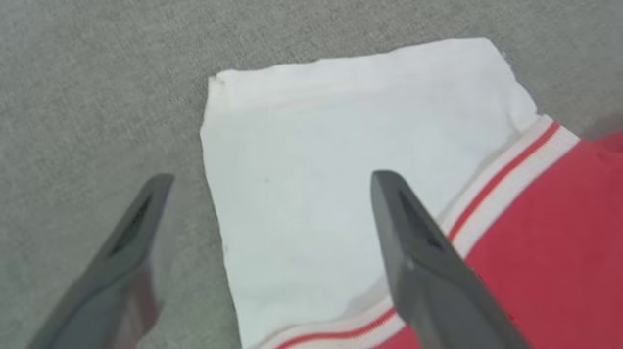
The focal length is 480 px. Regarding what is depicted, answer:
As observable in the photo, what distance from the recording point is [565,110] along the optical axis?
226 mm

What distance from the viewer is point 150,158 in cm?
22.0

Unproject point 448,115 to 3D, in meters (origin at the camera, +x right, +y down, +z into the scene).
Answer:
(0.062, -0.027, 0.220)

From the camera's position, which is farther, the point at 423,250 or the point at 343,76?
the point at 343,76

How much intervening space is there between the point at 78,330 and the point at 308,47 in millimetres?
184

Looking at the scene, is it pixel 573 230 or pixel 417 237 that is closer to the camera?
pixel 417 237

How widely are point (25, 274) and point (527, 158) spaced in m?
0.230

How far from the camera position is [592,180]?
222 mm

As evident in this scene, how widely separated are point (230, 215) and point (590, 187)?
0.524 feet

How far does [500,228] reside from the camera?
219 mm

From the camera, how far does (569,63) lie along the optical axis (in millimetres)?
230

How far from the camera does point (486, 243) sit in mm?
218

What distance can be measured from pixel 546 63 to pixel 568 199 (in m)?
0.065

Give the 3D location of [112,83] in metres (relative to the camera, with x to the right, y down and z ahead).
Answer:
(-0.098, -0.044, 0.228)

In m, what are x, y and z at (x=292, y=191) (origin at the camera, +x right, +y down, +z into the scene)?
(-0.009, 0.007, 0.214)

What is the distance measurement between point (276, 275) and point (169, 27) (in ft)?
0.430

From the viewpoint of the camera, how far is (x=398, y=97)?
220 mm

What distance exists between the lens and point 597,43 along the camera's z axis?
0.232 m

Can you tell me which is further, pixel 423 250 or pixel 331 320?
pixel 331 320

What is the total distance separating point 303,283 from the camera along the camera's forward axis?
209 millimetres

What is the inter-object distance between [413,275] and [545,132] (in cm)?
17.2
